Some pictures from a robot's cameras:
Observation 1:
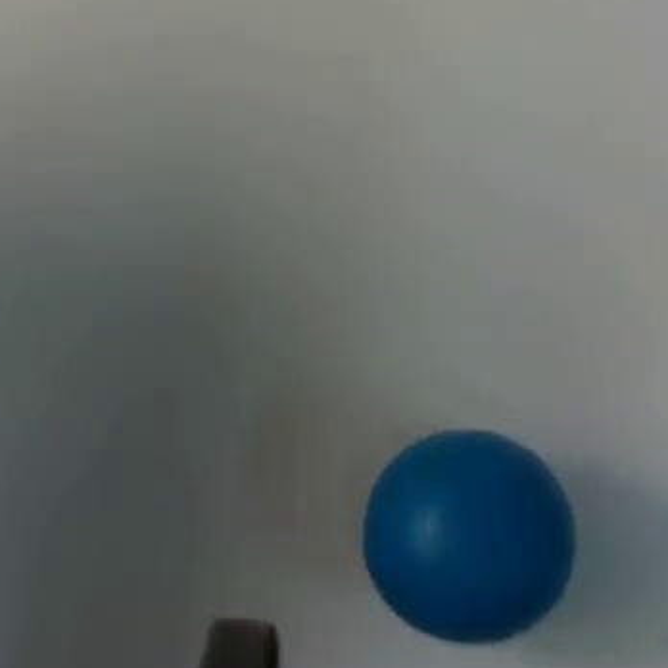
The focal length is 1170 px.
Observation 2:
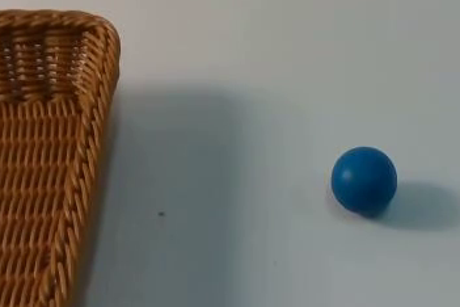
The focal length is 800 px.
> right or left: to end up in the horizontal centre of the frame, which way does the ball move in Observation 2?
left
